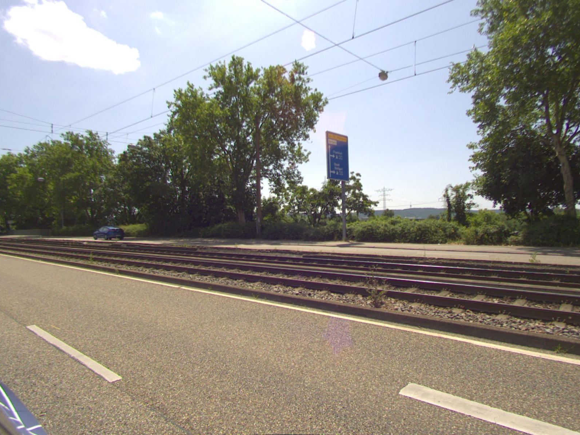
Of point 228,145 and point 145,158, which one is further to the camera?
point 145,158

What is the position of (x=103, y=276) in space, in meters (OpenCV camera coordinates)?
(-5.97, 1.82, 11.61)

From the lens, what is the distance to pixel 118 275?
11101mm

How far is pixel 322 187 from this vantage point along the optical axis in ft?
125

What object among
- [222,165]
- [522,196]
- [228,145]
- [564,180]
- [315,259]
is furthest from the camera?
[222,165]

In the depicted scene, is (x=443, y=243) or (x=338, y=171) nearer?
(x=443, y=243)

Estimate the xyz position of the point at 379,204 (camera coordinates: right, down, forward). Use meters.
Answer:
(9.31, -1.27, 37.61)

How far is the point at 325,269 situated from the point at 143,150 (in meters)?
35.9

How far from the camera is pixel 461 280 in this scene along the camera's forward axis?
326 inches

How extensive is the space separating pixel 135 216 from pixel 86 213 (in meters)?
15.1

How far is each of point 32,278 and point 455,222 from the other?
90.3 feet

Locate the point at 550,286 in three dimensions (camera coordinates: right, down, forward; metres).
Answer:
(5.47, 1.42, 7.59)

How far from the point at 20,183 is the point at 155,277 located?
7544 cm

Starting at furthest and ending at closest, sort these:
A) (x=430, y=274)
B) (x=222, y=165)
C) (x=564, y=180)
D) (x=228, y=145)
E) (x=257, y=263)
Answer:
(x=222, y=165) > (x=228, y=145) > (x=564, y=180) > (x=257, y=263) > (x=430, y=274)

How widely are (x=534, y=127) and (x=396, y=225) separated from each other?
1153cm

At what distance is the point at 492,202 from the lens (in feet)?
86.3

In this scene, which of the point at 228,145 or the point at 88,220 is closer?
the point at 228,145

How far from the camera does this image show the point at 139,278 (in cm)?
1017

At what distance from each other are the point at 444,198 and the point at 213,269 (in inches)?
890

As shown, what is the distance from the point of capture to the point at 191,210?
40042mm

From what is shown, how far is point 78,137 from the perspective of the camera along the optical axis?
6293cm

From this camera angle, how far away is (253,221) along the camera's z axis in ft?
132

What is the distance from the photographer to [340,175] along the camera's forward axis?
2702 centimetres
